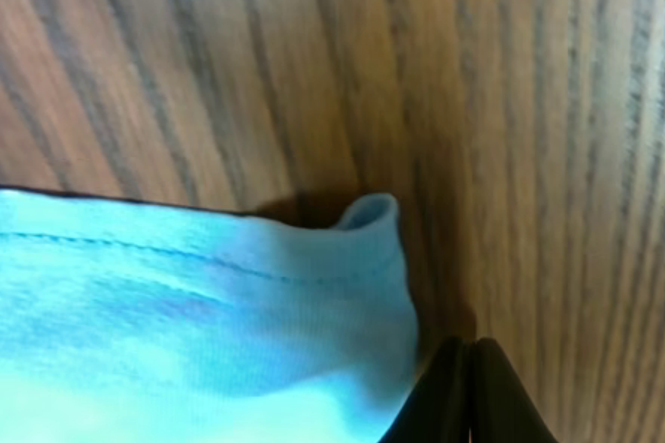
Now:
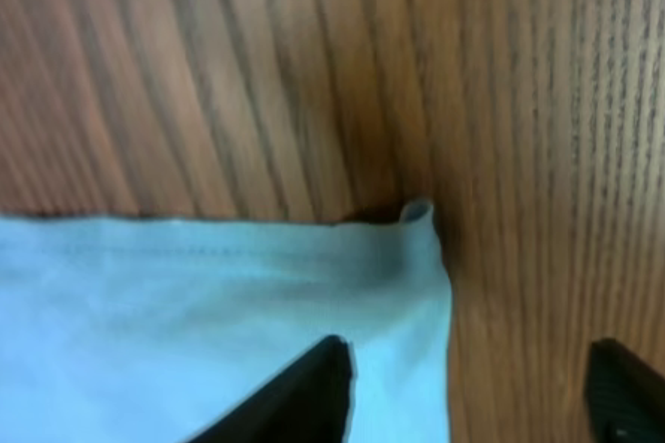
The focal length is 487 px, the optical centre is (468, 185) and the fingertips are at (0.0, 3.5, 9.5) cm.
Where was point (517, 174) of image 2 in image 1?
[541, 150]
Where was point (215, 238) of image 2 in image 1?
[71, 221]
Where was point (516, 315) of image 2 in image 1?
[530, 350]
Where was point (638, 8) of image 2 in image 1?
out of view
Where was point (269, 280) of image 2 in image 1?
[150, 288]
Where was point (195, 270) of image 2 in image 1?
[43, 263]
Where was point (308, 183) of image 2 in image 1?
[223, 151]
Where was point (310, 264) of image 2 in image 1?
[208, 270]
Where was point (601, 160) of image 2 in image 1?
out of view
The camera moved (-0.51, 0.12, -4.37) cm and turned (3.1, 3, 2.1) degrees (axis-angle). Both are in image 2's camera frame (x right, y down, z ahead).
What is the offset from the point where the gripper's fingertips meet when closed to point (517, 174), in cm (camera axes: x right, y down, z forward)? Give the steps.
In image 1: (541, 150)
Lens distortion: small
Without the rotation = (541, 150) rotated by (-3.1, -3, -2.1) degrees = (514, 174)
Parallax in x = 514 - 517 = -3 px, too small to triangulate
Depth: about 12.7 cm
Right of the camera = (x - centre x) * depth / focal length = (517 - 468) * 12.7 / 487 = 1.3 cm
Down from the camera = (y - centre y) * depth / focal length = (174 - 185) * 12.7 / 487 = -0.3 cm
From the fingertips = (right, down, depth) - fingertips = (1.3, -0.3, 12.7) - (0.0, 3.5, 9.5) = (1.3, -3.8, 3.2) cm
Is that point where the fingertips would close? no
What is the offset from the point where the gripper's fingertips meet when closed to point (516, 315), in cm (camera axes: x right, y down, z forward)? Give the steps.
In image 1: (530, 350)
Lens distortion: small
Without the rotation = (530, 350) rotated by (-3.1, -3, -2.1) degrees = (512, 377)
Parallax in y = 377 - 315 = 62 px
Pixels from centre = 377 - 185 = 192 px
Depth = (focal length * move down - pixels from centre * move ahead) / parallax = (487 * 0.12 - 192 * (-4.37)) / 62 = (58.44 - (-839.04)) / 62 = 897.48 / 62 = 14.5 cm
Right of the camera = (x - centre x) * depth / focal length = (516 - 468) * 14.5 / 487 = 1.4 cm
Down from the camera = (y - centre y) * depth / focal length = (315 - 185) * 14.5 / 487 = 3.9 cm
From the fingertips = (right, down, depth) - fingertips = (1.4, 3.9, 14.5) - (0.0, 3.5, 9.5) = (1.4, 0.4, 5.0) cm
Is that point where the fingertips would close? no
